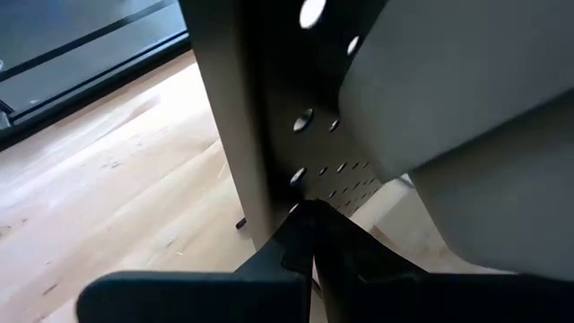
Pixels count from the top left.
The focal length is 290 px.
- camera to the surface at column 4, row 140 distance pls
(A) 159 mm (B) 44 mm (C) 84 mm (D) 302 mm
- (D) 302 mm
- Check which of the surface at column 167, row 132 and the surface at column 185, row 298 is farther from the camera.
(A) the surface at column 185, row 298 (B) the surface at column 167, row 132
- (B) the surface at column 167, row 132
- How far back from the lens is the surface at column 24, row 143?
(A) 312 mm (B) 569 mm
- (A) 312 mm
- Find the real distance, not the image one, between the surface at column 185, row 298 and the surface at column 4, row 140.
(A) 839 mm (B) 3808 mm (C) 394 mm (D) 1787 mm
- (C) 394 mm
